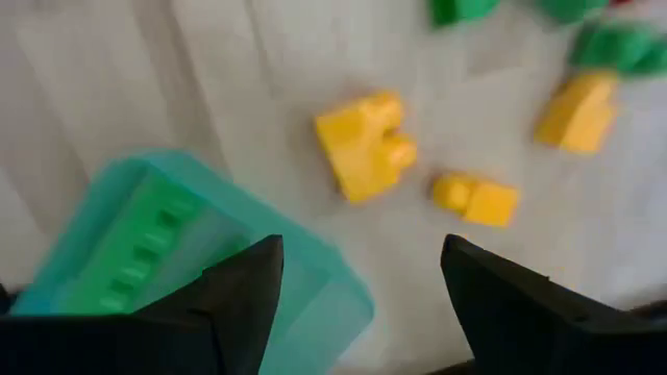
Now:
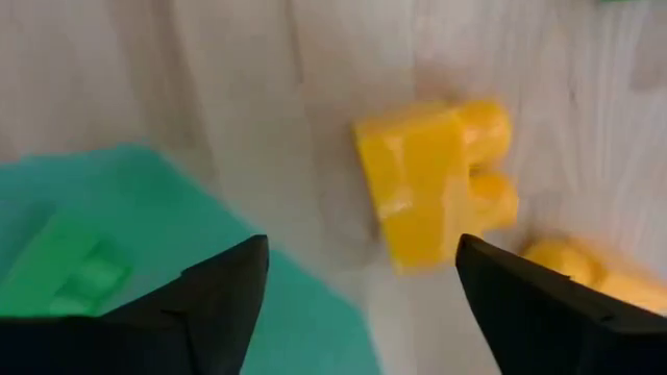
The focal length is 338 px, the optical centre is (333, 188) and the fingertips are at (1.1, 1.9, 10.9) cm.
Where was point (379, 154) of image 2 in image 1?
[337, 140]
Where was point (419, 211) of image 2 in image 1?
[361, 169]
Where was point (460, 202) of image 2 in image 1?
[382, 157]
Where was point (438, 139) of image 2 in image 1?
[363, 121]
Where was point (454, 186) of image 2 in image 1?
[377, 150]
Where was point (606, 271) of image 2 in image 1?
[482, 186]
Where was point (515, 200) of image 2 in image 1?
[414, 149]
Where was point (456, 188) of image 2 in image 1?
[379, 150]
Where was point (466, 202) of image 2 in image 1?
[386, 156]
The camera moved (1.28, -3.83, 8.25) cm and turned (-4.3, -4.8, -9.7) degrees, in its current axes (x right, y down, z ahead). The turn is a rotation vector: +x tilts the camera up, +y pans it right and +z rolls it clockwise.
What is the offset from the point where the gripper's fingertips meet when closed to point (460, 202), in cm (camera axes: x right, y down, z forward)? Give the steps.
Same point in image 1: (382, 157)
Lens distortion: small
With the camera's turn undone = (382, 157) rotated by (4.3, 4.8, 9.7) degrees = (419, 142)
Disparity in y = 142 - 202 = -60 px
Pixels from centre = 142 - 188 = -46 px
Depth = (focal length * move down - pixels from centre * move ahead) / disparity = (338 * (-3.83) - (-46) * 8.25) / (-60) = (-1294.54 - (-379.5)) / (-60) = -915.04 / (-60) = 15.3 cm
Right of the camera = (x - centre x) * depth / focal length = (460 - 333) * 15.3 / 338 = 5.7 cm
Down from the camera = (y - centre y) * depth / focal length = (202 - 188) * 15.3 / 338 = 0.6 cm
From the fingertips = (right, down, depth) - fingertips = (5.7, 0.6, 15.3) - (1.1, 1.9, 10.9) = (4.6, -1.3, 4.4) cm
Would the fingertips close on that exact spot? no
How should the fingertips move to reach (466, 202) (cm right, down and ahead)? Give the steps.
Same point in image 1: (386, 156)
Lens distortion: small
With the camera's turn undone = (386, 156) rotated by (4.3, 4.8, 9.7) degrees = (423, 142)
Disparity in y = 142 - 202 = -60 px
Pixels from centre = 142 - 188 = -46 px
Depth = (focal length * move down - pixels from centre * move ahead) / disparity = (338 * (-3.83) - (-46) * 8.25) / (-60) = (-1294.54 - (-379.5)) / (-60) = -915.04 / (-60) = 15.3 cm
Right of the camera = (x - centre x) * depth / focal length = (466 - 333) * 15.3 / 338 = 6.0 cm
Down from the camera = (y - centre y) * depth / focal length = (202 - 188) * 15.3 / 338 = 0.6 cm
From the fingertips = (right, down, depth) - fingertips = (6.0, 0.6, 15.3) - (1.1, 1.9, 10.9) = (4.9, -1.3, 4.4) cm
Would the fingertips close on that exact spot? no
